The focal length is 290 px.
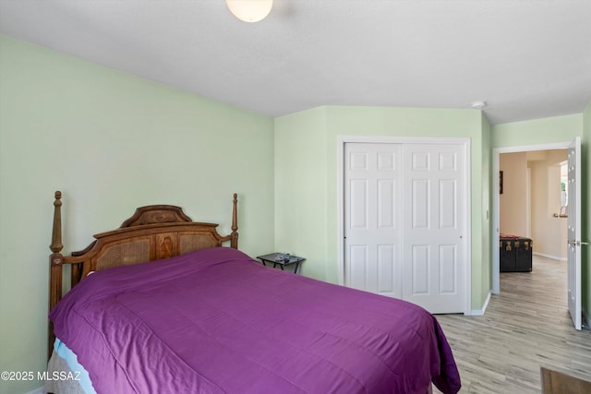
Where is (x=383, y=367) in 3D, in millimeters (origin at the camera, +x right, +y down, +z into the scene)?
(365, 708, 1186)

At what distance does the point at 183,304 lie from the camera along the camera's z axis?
1.70m

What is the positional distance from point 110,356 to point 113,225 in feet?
4.11

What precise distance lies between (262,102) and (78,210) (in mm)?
1948

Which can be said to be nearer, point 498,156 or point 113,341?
point 113,341

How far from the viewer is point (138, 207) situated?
7.89 feet

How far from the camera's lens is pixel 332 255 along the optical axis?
320 cm

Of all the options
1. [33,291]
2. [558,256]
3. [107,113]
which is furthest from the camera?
[558,256]

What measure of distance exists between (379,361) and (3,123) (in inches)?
100

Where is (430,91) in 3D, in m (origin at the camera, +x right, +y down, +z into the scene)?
(1.29, -1.00, 2.73)

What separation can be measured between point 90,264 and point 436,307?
3445 mm

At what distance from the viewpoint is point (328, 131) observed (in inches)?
126

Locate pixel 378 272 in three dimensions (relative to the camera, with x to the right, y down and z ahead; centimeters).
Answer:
(95, 87, 330)

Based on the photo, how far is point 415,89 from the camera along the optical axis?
2660 mm

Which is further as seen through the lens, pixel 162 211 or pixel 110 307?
pixel 162 211

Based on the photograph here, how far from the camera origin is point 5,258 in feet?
5.89

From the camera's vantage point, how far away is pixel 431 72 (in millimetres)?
2293

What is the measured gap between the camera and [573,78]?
239 centimetres

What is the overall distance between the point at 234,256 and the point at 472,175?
110 inches

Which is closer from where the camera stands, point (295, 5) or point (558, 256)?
point (295, 5)

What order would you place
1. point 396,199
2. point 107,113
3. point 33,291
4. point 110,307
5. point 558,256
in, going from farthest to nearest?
point 558,256
point 396,199
point 107,113
point 33,291
point 110,307

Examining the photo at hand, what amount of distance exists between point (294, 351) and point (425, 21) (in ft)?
6.11

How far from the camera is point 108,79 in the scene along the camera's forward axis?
7.40ft
